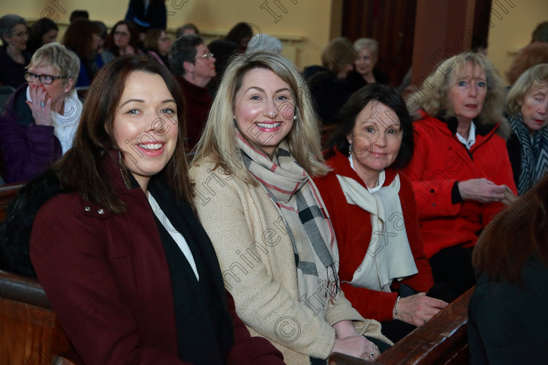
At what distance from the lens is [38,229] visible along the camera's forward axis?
122 cm

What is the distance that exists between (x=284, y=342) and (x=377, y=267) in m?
0.61

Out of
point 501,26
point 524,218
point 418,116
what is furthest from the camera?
point 501,26

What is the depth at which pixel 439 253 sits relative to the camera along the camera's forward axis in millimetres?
2590

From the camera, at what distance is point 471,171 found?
9.07 feet

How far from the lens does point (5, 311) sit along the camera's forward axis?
53.6 inches

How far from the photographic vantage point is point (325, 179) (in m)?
2.22

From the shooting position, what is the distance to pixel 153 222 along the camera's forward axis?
1.37 meters

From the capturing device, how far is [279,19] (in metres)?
7.09

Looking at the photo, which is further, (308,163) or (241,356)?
(308,163)

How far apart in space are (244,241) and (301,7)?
5989 mm

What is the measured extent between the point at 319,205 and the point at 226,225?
19.3 inches

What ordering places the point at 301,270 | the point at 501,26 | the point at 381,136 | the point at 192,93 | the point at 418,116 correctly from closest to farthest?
the point at 301,270, the point at 381,136, the point at 418,116, the point at 192,93, the point at 501,26

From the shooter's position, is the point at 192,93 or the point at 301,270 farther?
the point at 192,93

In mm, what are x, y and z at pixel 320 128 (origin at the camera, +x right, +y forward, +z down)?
(223, 2670, -261)

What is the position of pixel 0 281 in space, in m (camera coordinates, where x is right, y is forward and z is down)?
(-0.64, 1.30, 0.23)

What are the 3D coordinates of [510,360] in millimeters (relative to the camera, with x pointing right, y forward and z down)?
(493, 1161, 370)

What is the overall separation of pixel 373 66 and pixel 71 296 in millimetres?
4678

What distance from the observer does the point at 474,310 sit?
50.3 inches

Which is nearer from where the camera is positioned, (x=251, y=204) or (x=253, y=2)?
(x=251, y=204)

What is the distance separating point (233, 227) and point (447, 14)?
3081 mm

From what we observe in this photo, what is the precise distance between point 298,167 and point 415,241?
0.71m

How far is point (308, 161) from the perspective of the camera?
2.11 meters
